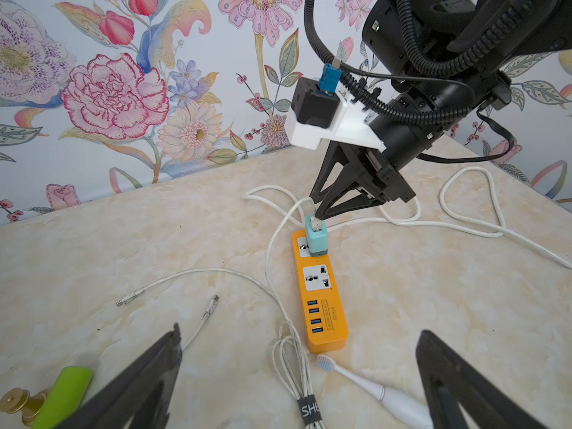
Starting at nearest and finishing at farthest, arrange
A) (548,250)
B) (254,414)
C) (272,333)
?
(254,414) < (272,333) < (548,250)

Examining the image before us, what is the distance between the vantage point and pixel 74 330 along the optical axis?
1.085ft

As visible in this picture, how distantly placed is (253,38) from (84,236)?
0.444 metres

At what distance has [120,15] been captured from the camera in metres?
0.363

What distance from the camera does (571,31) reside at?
13.2 centimetres

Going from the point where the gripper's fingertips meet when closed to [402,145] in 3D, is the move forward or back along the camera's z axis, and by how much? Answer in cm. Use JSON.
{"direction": "forward", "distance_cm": 11.9}

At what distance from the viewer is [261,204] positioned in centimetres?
46.8

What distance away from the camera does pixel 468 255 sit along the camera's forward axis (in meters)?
0.373

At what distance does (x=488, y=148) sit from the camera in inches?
23.22

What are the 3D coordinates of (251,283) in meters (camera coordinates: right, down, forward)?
(-0.050, 0.095, 0.362)

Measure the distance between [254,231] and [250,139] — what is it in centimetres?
24.5

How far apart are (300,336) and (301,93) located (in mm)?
267

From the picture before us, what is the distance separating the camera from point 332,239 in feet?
1.332

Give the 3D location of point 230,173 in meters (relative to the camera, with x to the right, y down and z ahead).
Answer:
(-0.119, -0.084, 0.532)

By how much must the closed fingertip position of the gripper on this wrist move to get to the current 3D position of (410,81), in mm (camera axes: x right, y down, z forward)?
(106, -160, 112)

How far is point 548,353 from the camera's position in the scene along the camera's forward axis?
0.280 m

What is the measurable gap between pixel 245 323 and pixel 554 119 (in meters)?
0.698

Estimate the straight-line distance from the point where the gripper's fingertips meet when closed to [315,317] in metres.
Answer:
0.207

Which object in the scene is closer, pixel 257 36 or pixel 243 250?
pixel 243 250

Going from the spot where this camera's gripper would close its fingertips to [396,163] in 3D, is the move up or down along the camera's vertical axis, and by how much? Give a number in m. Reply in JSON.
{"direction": "up", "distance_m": 0.095}

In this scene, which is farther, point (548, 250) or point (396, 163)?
point (548, 250)

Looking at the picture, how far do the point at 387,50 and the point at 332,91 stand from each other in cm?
8.6

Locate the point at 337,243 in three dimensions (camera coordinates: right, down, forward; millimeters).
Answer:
(88, 45, 400)

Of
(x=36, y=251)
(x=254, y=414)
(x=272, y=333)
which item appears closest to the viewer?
(x=254, y=414)

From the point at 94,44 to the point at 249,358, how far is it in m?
0.476

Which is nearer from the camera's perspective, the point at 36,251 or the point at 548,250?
the point at 548,250

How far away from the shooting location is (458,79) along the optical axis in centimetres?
18.7
